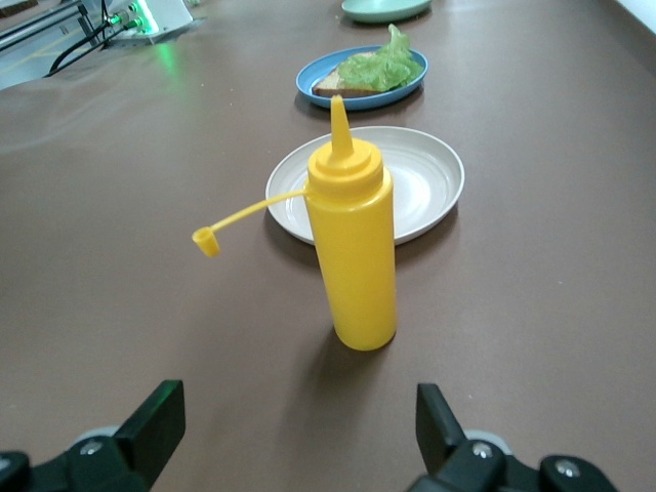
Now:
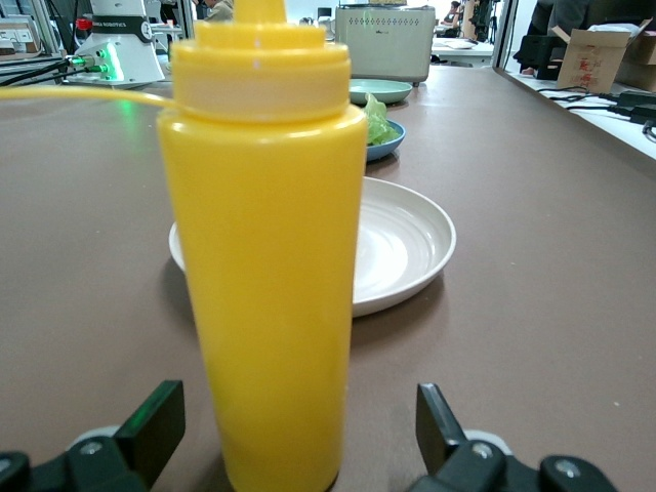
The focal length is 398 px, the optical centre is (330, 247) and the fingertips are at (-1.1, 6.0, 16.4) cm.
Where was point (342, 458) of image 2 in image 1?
[397, 325]
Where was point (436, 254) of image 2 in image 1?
[451, 190]
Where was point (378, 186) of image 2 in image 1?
[408, 133]
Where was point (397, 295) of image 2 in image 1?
[424, 228]
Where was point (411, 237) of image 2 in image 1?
[434, 175]
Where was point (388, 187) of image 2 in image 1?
[416, 134]
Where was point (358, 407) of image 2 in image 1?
[403, 298]
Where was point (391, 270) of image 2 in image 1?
[421, 202]
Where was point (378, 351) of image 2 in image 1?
[414, 264]
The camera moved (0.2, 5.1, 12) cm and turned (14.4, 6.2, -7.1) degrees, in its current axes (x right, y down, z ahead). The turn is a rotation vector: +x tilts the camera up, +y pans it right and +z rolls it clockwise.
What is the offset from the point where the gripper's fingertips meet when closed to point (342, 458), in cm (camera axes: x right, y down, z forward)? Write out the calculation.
In image 1: (397, 325)
Lens distortion: small, but the parallax is too slight for a reliable depth
Depth by eye ~ 16.1 cm
Right of the camera = (x - centre x) * depth / focal length = (342 - 330) * 16.1 / 398 = 0.5 cm
Down from the camera = (y - centre y) * depth / focal length = (458 - 247) * 16.1 / 398 = 8.5 cm
From the fingertips = (right, down, depth) - fingertips = (0.5, 8.5, 16.1) - (-1.1, 6.0, 16.4) = (1.6, 2.5, -0.3) cm
Between the fingers? no
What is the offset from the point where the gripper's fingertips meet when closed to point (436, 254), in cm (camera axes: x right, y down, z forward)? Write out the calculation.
In image 1: (451, 190)
Lens distortion: small
With the camera's turn undone = (451, 190) rotated by (-14.4, -6.2, 7.1) degrees = (405, 303)
Disparity in y = 303 - 254 = 49 px
Pixels from centre = 303 - 247 = 56 px
Depth = (focal length * move down - pixels from centre * move ahead) / disparity = (398 * 5.1 - 56 * 12) / 49 = (2029.8 - 672) / 49 = 1357.8 / 49 = 27.7 cm
Right of the camera = (x - centre x) * depth / focal length = (436 - 330) * 27.7 / 398 = 7.4 cm
Down from the camera = (y - centre y) * depth / focal length = (254 - 247) * 27.7 / 398 = 0.5 cm
From the fingertips = (right, down, depth) - fingertips = (7.4, 0.5, 27.7) - (-1.1, 6.0, 16.4) = (8.5, -5.5, 11.3) cm
Between the fingers? no
